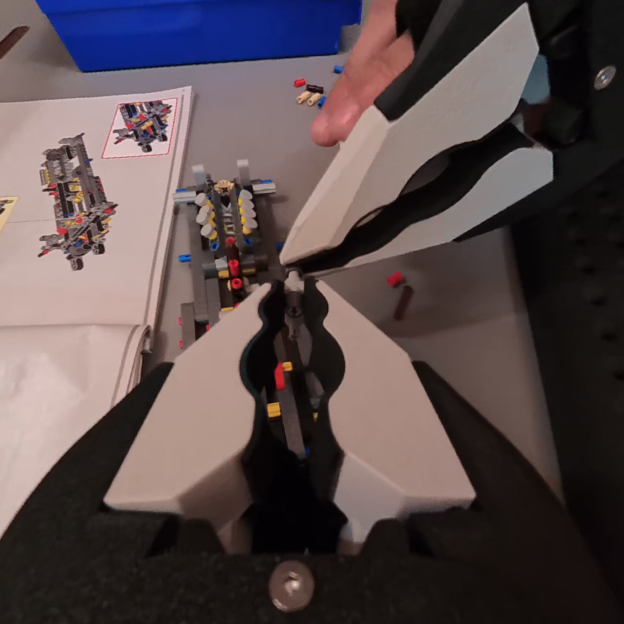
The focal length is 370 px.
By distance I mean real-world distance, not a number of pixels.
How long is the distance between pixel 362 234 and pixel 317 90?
0.26 m

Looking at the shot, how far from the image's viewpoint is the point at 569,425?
0.594ft

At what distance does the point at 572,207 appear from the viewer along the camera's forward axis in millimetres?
243

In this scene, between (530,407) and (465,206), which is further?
(530,407)

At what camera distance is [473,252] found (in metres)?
0.25

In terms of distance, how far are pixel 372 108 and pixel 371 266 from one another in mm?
134

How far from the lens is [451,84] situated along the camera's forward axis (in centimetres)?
10.8

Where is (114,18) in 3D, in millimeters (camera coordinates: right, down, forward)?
(-179, -266, 341)

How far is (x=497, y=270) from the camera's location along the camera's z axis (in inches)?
9.60

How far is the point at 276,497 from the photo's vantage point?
0.17m

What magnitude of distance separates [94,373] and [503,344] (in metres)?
0.23

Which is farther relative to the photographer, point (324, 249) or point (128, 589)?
point (324, 249)

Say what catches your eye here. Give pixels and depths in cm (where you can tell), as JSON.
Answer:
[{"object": "partly built Lego chassis", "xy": [224, 233]}, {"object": "open instruction booklet", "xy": [49, 214], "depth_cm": 27.1}, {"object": "brown axle", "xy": [402, 302], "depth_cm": 22.6}]

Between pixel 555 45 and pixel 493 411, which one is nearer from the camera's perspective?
pixel 555 45

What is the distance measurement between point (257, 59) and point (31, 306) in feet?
1.06

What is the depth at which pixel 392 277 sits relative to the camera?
0.23 meters

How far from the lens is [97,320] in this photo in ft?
0.72

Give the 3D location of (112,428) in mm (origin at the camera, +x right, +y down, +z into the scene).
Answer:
(-42, 24, 75)
